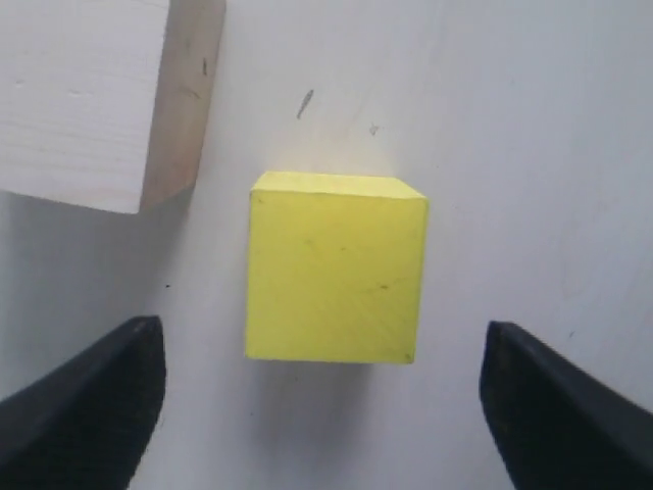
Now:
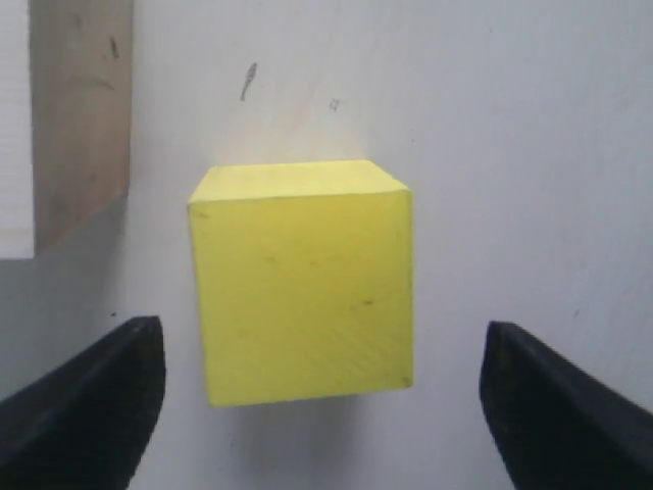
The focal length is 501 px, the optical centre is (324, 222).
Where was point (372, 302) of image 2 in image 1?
[387, 287]
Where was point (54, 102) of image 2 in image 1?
[166, 102]
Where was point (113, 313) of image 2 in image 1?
[168, 285]
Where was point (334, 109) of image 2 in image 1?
[372, 134]
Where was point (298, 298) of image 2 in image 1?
[327, 276]
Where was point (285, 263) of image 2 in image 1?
[319, 246]
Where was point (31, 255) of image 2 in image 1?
[136, 211]
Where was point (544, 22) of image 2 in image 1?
[558, 78]
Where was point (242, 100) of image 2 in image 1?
[298, 118]
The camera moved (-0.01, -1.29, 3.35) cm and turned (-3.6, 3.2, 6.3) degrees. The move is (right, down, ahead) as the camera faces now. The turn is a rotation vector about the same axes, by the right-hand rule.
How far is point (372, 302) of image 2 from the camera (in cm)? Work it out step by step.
Same point in image 1: (387, 287)
Lens distortion: small
Corrected for the turn = (387, 287) rotated by (3.6, -3.2, -6.3) degrees = (363, 249)
Shift in y = 249 - 302 = -53 px
Pixels from centre = 249 - 222 = 27 px
Depth = (focal length · move down - pixels from centre · move ahead) / shift = (501 · (-1.29) - 27 · 3.35) / (-53) = (-646.29 - 90.45) / (-53) = -736.74 / (-53) = 13.9 cm
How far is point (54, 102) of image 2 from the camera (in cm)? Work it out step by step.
Same point in image 1: (166, 102)
Lens distortion: small
Corrected for the turn = (166, 102) rotated by (3.6, -3.2, -6.3) degrees = (117, 86)
Shift in x = 117 - 54 = 63 px
Pixels from centre = 117 - 324 = -207 px
Depth = (focal length · move right - pixels from centre · move ahead) / shift = (501 · (-0.01) - (-207) · 3.35) / 63 = (-5.01 - (-693.45)) / 63 = 688.44 / 63 = 10.9 cm
